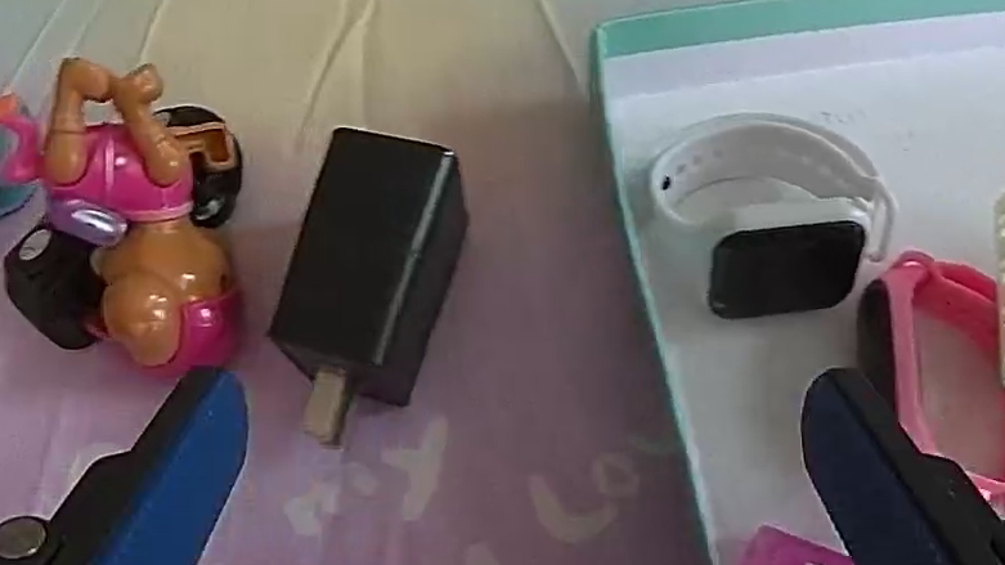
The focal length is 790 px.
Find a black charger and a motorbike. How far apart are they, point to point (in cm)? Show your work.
Black charger: pixel (375, 264), depth: about 16.0 cm
Motorbike: pixel (137, 219), depth: about 16.4 cm
Offset in the image plane: about 5.7 cm
Depth offset = 16.4 - 16.0 = 0.4 cm
Total distance = sqrt(offset in the image plane^2 + depth offset^2) = sqrt(5.7^2 + 0.4^2) = 5.7 cm
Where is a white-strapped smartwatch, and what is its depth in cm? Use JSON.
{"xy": [761, 225], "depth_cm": 16.3}
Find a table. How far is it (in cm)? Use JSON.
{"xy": [394, 0], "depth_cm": 24.8}
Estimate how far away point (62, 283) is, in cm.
17.0
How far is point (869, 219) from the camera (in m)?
0.163
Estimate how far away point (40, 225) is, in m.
0.172
